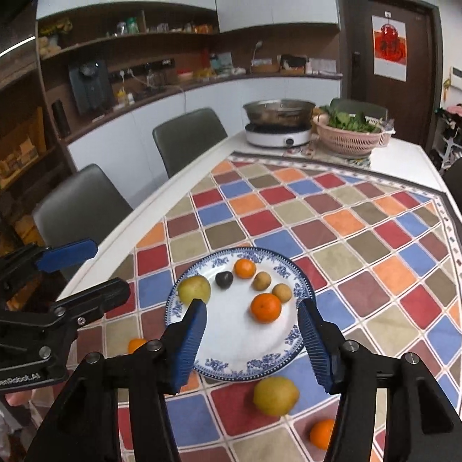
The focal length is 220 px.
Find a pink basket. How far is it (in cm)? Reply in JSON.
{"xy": [354, 145], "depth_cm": 55.6}
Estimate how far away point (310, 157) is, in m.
0.64
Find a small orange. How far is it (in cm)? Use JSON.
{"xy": [265, 305], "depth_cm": 27.2}
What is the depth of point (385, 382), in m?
0.06
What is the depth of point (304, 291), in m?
0.30
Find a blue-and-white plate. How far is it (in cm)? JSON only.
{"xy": [240, 348], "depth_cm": 26.4}
